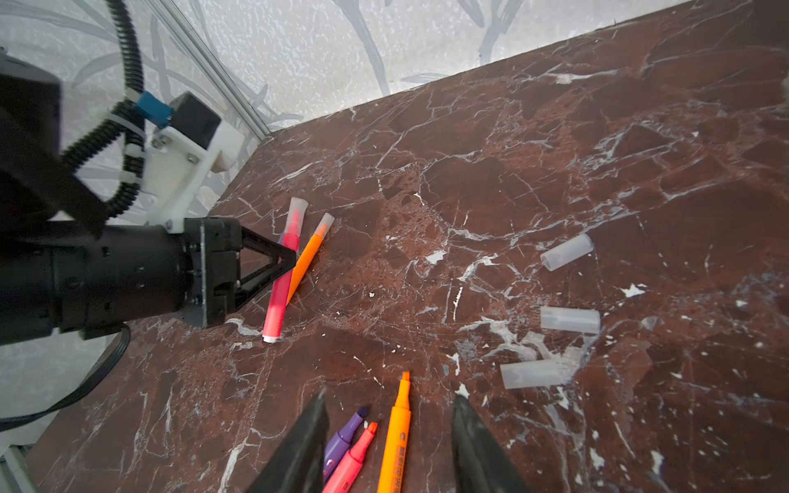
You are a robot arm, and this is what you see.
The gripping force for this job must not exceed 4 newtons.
Q: What is the projected distance from the fingertips to the uncapped purple pen at (344, 435) along the approach direction?
A: 7.1 cm
Q: Please say whether the uncapped purple pen at (344, 435) lies to the right of the robot's hand. (yes/no)
A: no
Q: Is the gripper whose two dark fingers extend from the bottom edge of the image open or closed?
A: The gripper at the bottom edge is open.
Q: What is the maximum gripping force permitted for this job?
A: The maximum permitted gripping force is 4 newtons.
Q: From the fingertips, how far forward (along the gripper axis) is the uncapped orange pen at (397, 439)?
A: 5.9 cm
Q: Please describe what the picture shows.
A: The picture shows a dark reddish-brown marbled surface with colored pens and loose translucent caps on it, while a black robotic arm at the left grips a pink pen and another gripper's fingers appear at the bottom edge.
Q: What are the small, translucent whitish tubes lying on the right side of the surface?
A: They are pen caps.
Q: How big is the sideways gap from the hand to the uncapped orange pen at (397, 439), and which way?
A: 0.8 cm right
